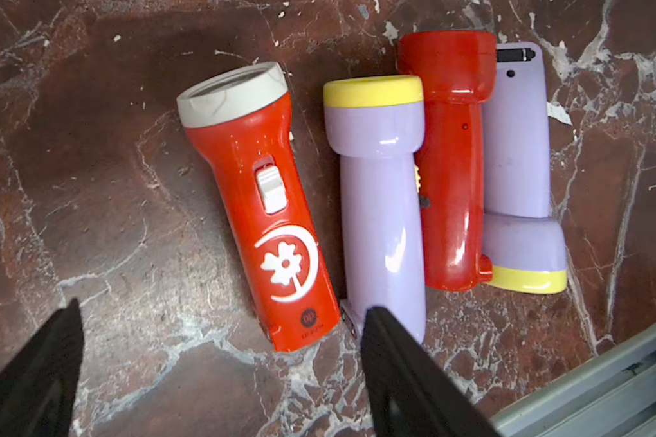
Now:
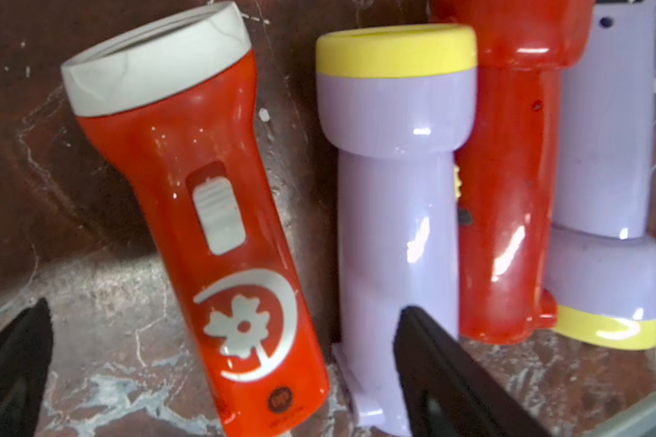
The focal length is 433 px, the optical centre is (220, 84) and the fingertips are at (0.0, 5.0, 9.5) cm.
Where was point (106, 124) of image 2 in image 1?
[203, 133]
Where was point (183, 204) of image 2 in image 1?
[249, 182]
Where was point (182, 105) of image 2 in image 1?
[248, 123]
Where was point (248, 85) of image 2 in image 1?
[287, 112]
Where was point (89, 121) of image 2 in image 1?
[193, 130]
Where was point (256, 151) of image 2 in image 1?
[290, 152]
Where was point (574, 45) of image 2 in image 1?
[484, 88]
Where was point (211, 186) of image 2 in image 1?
[267, 171]
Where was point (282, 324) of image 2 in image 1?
[309, 264]
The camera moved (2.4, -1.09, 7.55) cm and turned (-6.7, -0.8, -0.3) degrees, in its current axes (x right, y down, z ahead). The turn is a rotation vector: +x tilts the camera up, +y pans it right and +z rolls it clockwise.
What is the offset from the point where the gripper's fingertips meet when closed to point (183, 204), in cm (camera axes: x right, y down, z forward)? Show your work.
In image 1: (249, 182)
Lens distortion: small
Without the rotation = (249, 182) rotated by (6.7, 0.8, 0.3) degrees = (254, 130)
Disparity in y = 130 - 204 = -74 px
Pixels from centre = 130 - 84 = 46 px
Depth = (focal length * move down - pixels from centre * move ahead) / disparity = (433 * (-1.09) - 46 * 7.55) / (-74) = (-471.97 - 347.3) / (-74) = -819.27 / (-74) = 11.1 cm
Right of the camera: about -0.9 cm
Down from the camera: about 2.9 cm
From the fingertips = (right, down, depth) - fingertips = (-0.9, 2.9, 11.1) - (0.0, 5.0, 9.5) = (-0.9, -2.1, 1.6) cm
Between the fingers? no
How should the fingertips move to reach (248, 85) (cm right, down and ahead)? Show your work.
In image 1: (287, 112)
Lens distortion: small
Without the rotation = (287, 112) rotated by (6.7, 0.8, 0.3) degrees = (293, 62)
Disparity in x = 293 - 248 = 45 px
Pixels from centre = 293 - 220 = 73 px
Depth = (focal length * move right - pixels from centre * move ahead) / disparity = (433 * 2.4 - 73 * 7.55) / 45 = (1039.2 - 551.15) / 45 = 488.05 / 45 = 10.8 cm
Right of the camera = (x - centre x) * depth / focal length = (248 - 220) * 10.8 / 433 = 0.7 cm
Down from the camera = (y - centre y) * depth / focal length = (85 - 84) * 10.8 / 433 = 0.0 cm
From the fingertips = (right, down, depth) - fingertips = (0.7, 0.0, 10.8) - (0.0, 5.0, 9.5) = (0.7, -5.0, 1.3) cm
Between the fingers? no
